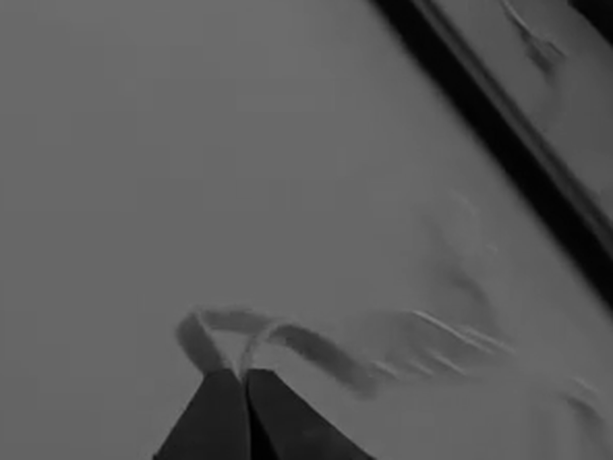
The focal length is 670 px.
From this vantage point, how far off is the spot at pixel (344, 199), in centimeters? 32.4 cm
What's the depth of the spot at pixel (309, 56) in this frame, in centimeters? 36.3 cm
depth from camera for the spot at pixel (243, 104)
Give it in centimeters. 32.3 cm
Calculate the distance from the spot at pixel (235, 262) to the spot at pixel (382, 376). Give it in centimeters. 7.6 cm
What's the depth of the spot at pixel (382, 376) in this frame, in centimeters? 28.4 cm
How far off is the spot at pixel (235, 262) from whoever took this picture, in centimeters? 27.5 cm
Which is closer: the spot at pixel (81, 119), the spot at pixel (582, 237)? the spot at pixel (81, 119)
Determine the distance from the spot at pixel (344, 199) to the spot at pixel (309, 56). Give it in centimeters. 8.6 cm
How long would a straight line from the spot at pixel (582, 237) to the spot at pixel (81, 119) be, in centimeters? 26.3 cm
